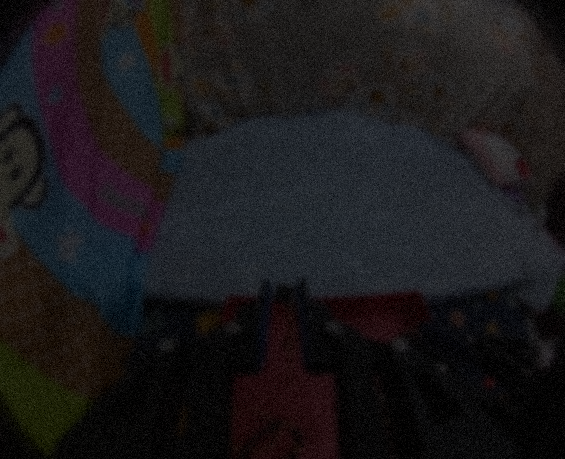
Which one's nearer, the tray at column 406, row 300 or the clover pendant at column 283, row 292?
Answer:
The clover pendant
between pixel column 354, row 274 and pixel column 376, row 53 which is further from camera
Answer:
Pixel column 376, row 53
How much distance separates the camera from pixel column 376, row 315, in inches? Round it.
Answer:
10 inches
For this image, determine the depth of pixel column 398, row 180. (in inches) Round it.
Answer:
19 inches
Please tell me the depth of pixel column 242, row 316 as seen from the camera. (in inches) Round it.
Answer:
4 inches
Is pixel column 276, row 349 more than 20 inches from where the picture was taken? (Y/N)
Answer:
N
